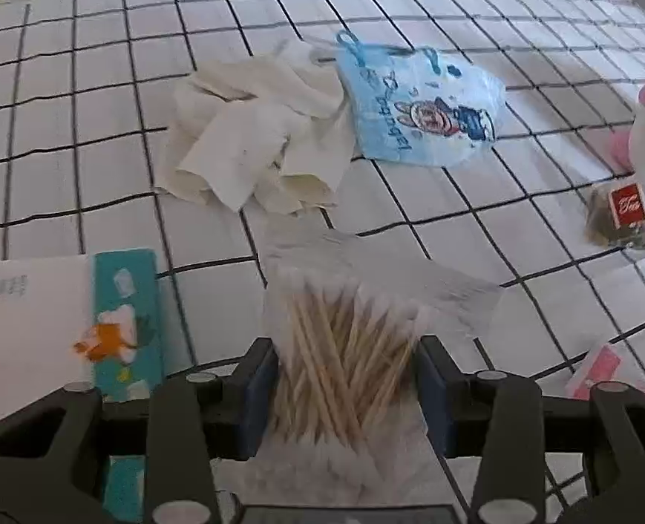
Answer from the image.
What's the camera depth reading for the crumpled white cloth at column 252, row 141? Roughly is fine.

262 mm

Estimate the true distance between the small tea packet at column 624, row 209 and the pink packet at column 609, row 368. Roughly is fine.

91 mm

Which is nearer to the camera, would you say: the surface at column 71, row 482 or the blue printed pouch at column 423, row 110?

the surface at column 71, row 482

